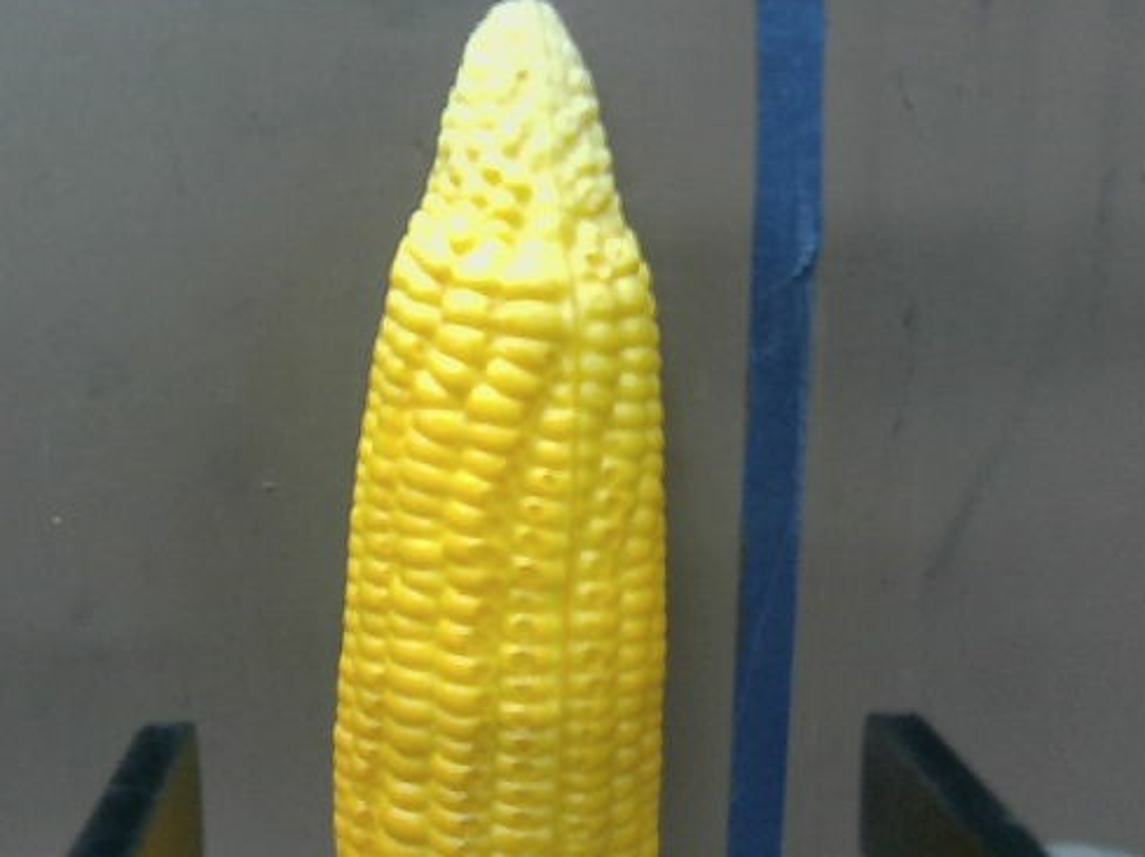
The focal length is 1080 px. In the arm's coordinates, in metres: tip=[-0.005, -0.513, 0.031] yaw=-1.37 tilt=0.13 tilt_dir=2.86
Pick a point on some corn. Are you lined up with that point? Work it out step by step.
Corn: at (502, 677)
Spot straight below the gripper: (520, 744)
Gap right in the picture ≈ -0.002 m
Gap up in the picture ≈ 0.018 m
Picture right, in the arm's axes = (cos(yaw), sin(yaw)) = (cos(-1.37), sin(-1.37)) = (0.199, -0.980)
Picture up, in the arm's axes = (-sin(yaw), cos(yaw)) = (0.980, 0.199)
Move = gap right × picture right + gap up × picture up = -0.002 × (0.199, -0.980) + 0.018 × (0.980, 0.199) = (0.017, 0.006) m
Target = tip + move = (-0.005, -0.513) + (0.017, 0.006) = (0.012, -0.507) m
Distance to move = √(0.017² + 0.006²) = 0.018 m
Lined up (within 0.02 m)? 0.018 < 0.02, so yes
